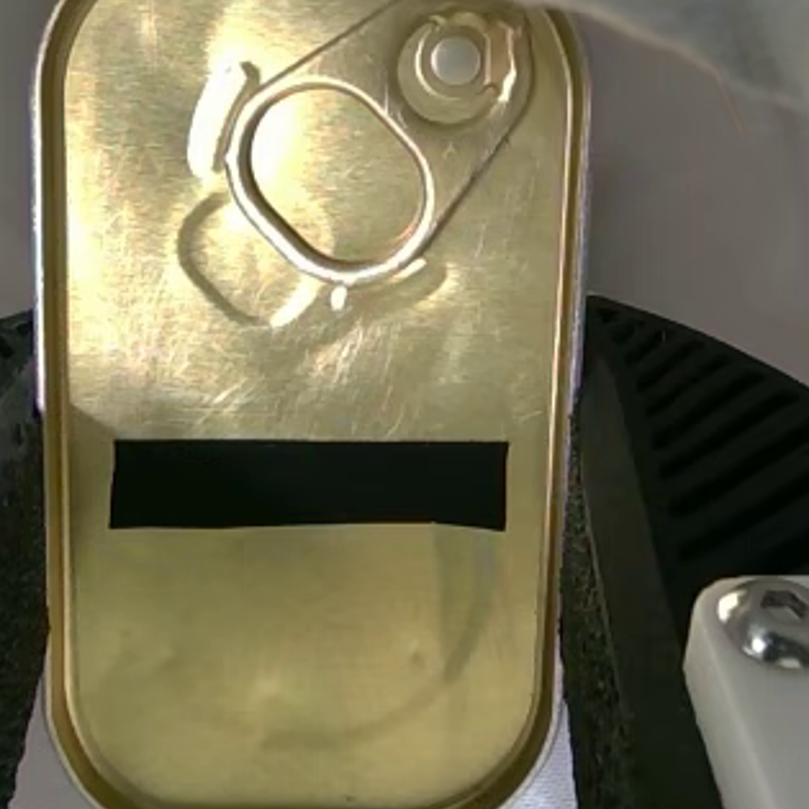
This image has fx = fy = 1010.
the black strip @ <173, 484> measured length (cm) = 3.9
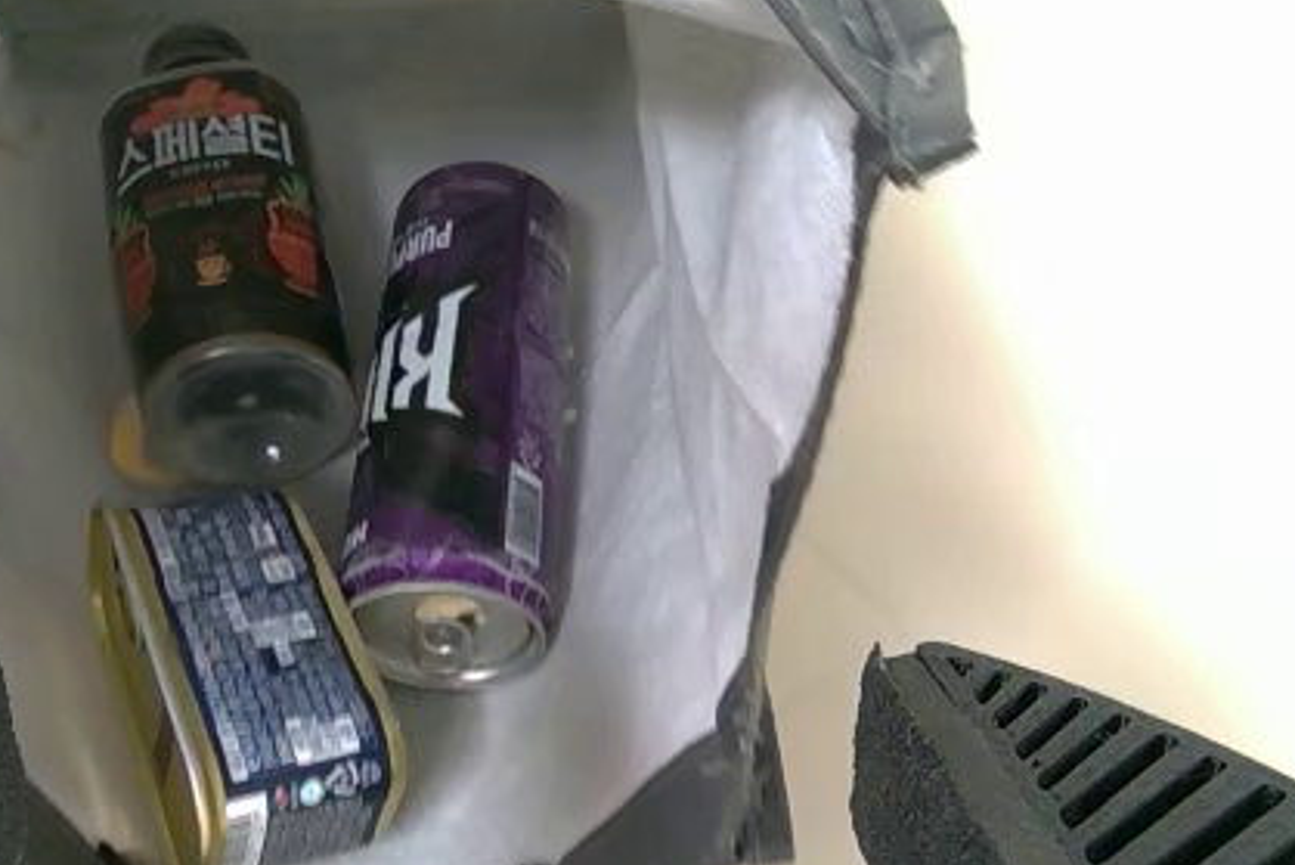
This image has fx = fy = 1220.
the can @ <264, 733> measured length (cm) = 9.5
